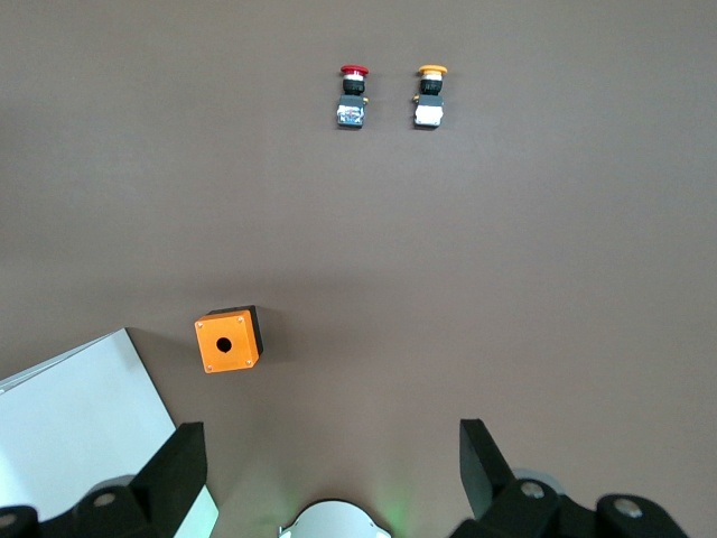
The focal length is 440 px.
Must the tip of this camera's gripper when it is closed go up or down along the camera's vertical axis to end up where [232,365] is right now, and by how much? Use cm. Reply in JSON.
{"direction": "down", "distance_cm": 7.6}

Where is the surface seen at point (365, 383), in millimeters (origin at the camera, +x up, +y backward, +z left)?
(-179, -685, -7)

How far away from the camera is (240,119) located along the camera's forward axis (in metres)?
0.622

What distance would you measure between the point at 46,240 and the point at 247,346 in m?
0.360

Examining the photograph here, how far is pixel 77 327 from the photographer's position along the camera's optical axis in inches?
26.82

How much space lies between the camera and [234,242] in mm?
653

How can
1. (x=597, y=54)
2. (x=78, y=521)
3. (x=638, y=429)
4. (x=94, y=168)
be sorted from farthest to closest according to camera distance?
(x=638, y=429) → (x=94, y=168) → (x=597, y=54) → (x=78, y=521)

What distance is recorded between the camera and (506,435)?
694mm

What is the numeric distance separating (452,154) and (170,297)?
47.6 cm

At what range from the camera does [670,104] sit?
60.2 centimetres

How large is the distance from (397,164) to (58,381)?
0.513 m

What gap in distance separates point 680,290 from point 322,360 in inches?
21.80

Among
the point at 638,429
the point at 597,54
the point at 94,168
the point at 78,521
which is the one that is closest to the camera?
the point at 78,521

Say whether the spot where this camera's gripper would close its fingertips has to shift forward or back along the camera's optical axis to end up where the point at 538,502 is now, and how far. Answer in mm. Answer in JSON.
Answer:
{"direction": "back", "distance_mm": 65}

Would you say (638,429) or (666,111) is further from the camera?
(638,429)

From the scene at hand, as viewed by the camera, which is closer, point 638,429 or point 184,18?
point 184,18

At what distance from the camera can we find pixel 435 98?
585 mm

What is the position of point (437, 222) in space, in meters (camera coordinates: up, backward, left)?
(0.071, -0.639, -0.112)

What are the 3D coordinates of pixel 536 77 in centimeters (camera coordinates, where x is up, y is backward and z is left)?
(26.9, -60.1, -24.4)

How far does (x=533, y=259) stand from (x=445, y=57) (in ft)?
1.036

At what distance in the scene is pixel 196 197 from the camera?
2.109 feet

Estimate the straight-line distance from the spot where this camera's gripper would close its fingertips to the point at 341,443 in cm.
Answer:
58.4

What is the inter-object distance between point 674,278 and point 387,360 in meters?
0.449

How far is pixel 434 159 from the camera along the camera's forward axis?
24.55 inches

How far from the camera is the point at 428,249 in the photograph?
2.119ft

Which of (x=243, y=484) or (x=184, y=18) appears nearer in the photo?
(x=184, y=18)

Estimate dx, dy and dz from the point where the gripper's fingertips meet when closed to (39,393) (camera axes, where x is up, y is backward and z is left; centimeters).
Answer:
(-7.7, -31.2, 34.5)
